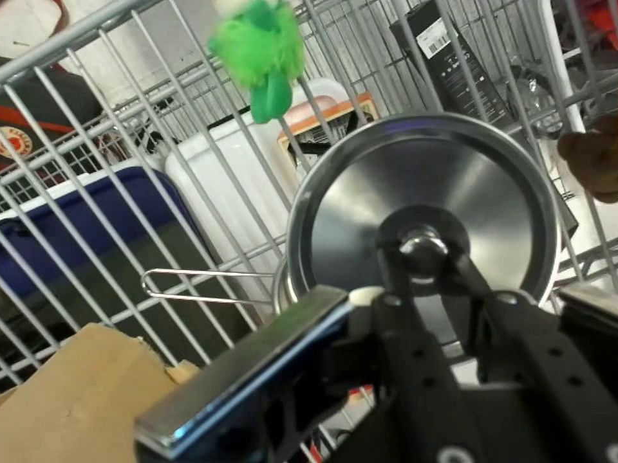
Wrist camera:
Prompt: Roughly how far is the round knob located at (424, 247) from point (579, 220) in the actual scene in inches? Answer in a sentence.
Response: From the round knob located at (424, 247) to point (579, 220) it is 29.2 in.

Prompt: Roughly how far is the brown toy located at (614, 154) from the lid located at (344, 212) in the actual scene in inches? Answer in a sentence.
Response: From the brown toy located at (614, 154) to the lid located at (344, 212) it is 6.2 in.

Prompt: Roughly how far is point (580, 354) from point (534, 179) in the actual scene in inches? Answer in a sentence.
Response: From point (580, 354) to point (534, 179) it is 3.7 in.

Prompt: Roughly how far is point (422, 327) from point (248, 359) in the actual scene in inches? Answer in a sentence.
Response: From point (422, 327) to point (248, 359) it is 1.7 in.

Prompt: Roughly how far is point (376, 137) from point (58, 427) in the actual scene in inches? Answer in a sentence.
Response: From point (376, 137) to point (58, 427) it is 8.9 in.

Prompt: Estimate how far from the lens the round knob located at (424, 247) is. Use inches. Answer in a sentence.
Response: The camera sees the round knob located at (424, 247) at a depth of 6.6 in.

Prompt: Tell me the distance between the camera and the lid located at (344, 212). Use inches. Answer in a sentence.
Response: Measured from the camera, the lid located at (344, 212) is 7.4 in away.

